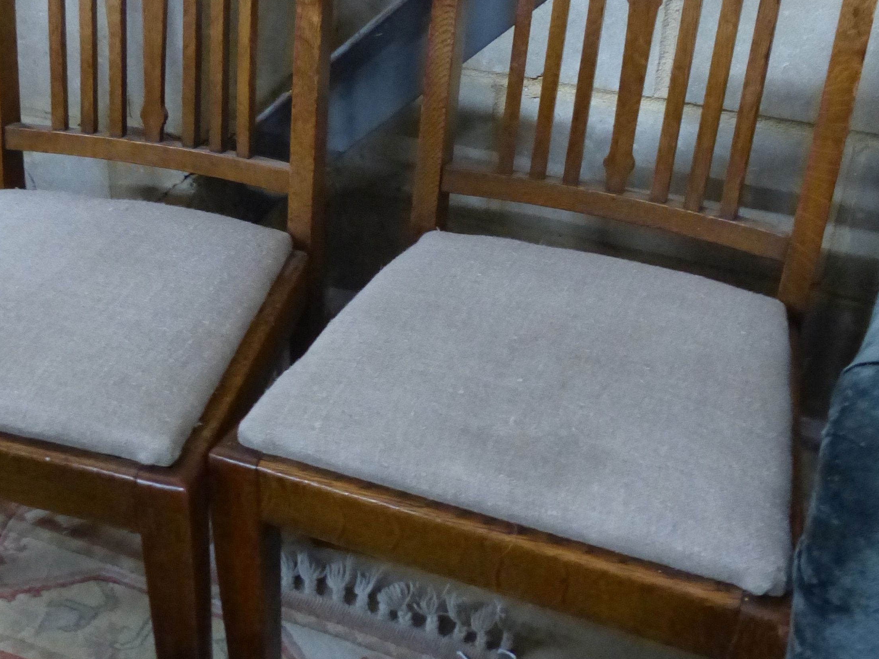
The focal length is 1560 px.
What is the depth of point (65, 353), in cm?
137.8
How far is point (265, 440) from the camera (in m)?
1.31
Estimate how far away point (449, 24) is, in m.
1.53
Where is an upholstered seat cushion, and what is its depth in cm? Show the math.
Pixel: (559, 402)
Endpoints: (308, 351), (790, 449)
Apparent size = sqrt((790 - 308)^2 + (449 - 351)^2) = 492 px
True size: about 41.4 cm
Distance from the camera = focal length * true size / apparent size = 1560 * 41.4 / 492 = 131.3 cm
